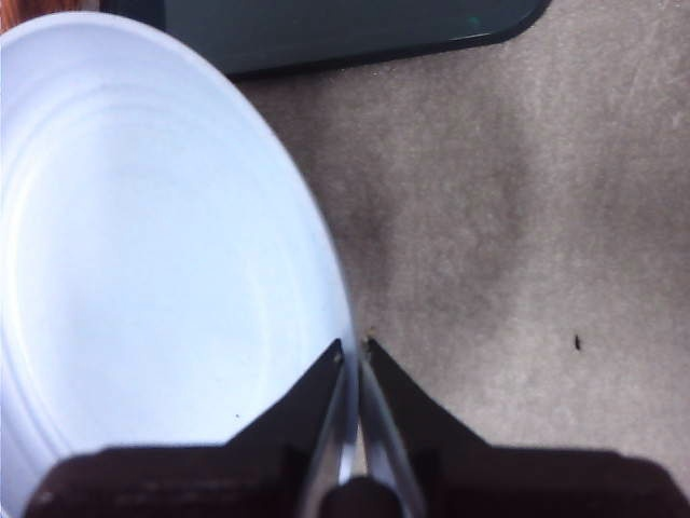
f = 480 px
Measured point to point, pixel [59, 202] and the light-blue plate @ [140, 270] are 1.7 inches apart.
Along the camera's viewing axis, the light-blue plate @ [140, 270] is 7.0 inches out.
Of pixel [599, 430] and pixel [443, 164], the camera is farther from pixel [443, 164].
Measured from the camera, pixel [138, 418] is 7.5 inches away.
Along the camera's viewing axis, pixel [59, 202] is 7.3 inches out.
Of pixel [25, 69] and pixel [30, 324], the one farther from the camera is pixel [30, 324].
